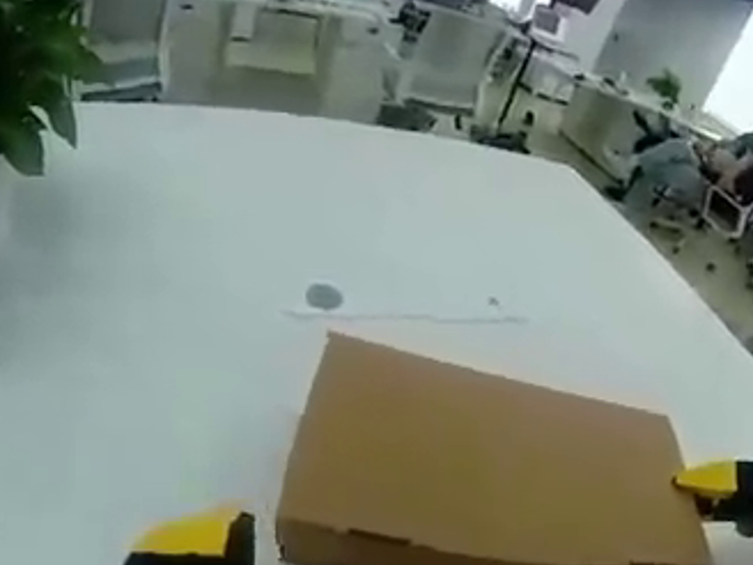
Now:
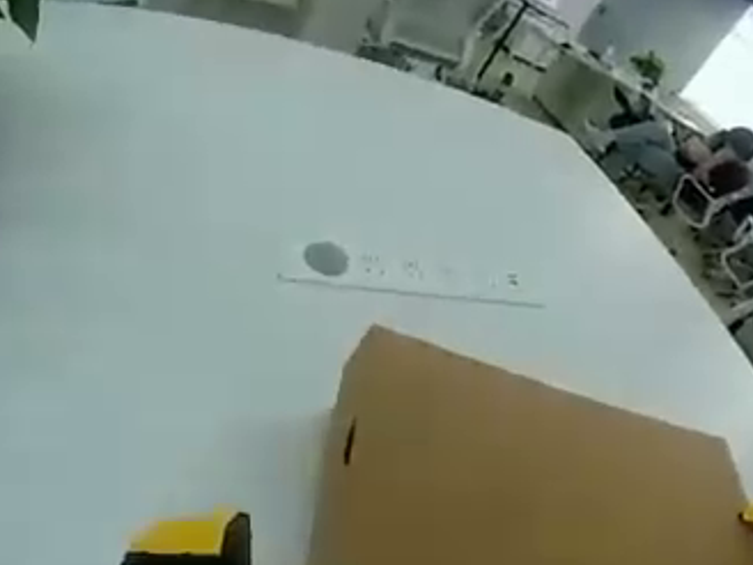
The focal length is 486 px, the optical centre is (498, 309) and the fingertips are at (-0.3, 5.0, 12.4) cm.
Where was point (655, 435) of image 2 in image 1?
[597, 413]
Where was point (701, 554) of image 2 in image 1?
[641, 513]
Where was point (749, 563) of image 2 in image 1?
[689, 522]
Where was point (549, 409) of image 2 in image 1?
[497, 396]
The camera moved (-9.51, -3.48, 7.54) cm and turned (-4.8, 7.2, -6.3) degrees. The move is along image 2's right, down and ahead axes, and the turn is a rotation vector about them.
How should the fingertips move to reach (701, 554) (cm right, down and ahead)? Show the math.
Match in image 1: (641, 513)
Lens distortion: too large to triangulate
Estimated depth ≈ 25.6 cm
Right of the camera ≈ 12.6 cm
Down from the camera ≈ 15.3 cm
From the fingertips = (right, down, depth) − fingertips = (12.6, 15.3, 25.6) − (-0.3, 5.0, 12.4) = (12.9, 10.3, 13.2) cm
Would the fingertips close on that exact spot? no
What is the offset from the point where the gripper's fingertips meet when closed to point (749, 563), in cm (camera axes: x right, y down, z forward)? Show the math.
Match in image 1: (689, 522)
Lens distortion: too large to triangulate
Estimated depth ≈ 27.0 cm
Right of the camera ≈ 17.4 cm
Down from the camera ≈ 17.6 cm
From the fingertips = (right, down, depth) − fingertips = (17.4, 17.6, 27.0) − (-0.3, 5.0, 12.4) = (17.7, 12.6, 14.6) cm
Would the fingertips close on that exact spot? no
